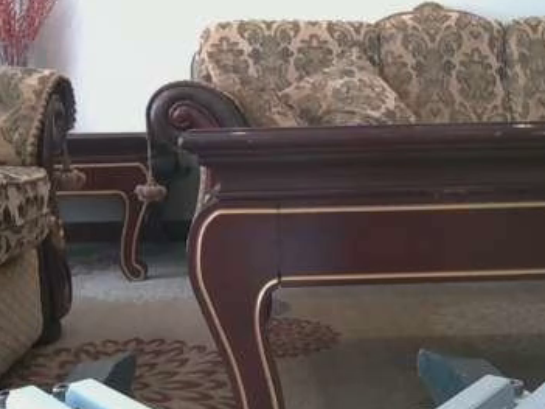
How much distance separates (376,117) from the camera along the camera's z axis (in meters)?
2.246

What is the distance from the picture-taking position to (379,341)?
1.470 m

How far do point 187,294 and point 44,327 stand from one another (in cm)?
55.3

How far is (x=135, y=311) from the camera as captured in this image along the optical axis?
1739mm

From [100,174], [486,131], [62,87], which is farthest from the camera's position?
[100,174]

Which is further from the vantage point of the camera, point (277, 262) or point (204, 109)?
point (204, 109)

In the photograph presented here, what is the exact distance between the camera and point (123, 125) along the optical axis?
276.7cm

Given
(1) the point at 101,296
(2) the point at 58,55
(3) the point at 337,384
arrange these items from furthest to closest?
(2) the point at 58,55 > (1) the point at 101,296 > (3) the point at 337,384

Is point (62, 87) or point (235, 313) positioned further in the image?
point (62, 87)

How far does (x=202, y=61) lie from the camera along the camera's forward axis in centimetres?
250.6

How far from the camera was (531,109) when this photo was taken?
247.9 cm

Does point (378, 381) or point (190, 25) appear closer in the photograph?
point (378, 381)

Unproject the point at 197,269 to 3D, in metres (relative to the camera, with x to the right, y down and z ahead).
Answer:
(-0.099, 0.087, 0.804)

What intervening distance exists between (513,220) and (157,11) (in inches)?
91.77

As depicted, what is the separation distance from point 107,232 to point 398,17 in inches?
63.13

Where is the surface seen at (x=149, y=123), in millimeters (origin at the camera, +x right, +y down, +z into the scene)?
(-391, -256, 1945)

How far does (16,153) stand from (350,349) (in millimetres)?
866

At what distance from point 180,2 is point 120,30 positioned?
12.03 inches

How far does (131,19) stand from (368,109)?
48.10 inches

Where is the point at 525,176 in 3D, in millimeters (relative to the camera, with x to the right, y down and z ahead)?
(328, -36, 808)

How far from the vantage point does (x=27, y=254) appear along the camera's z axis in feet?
4.276

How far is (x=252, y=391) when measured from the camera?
839mm

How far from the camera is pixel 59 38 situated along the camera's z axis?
9.162ft
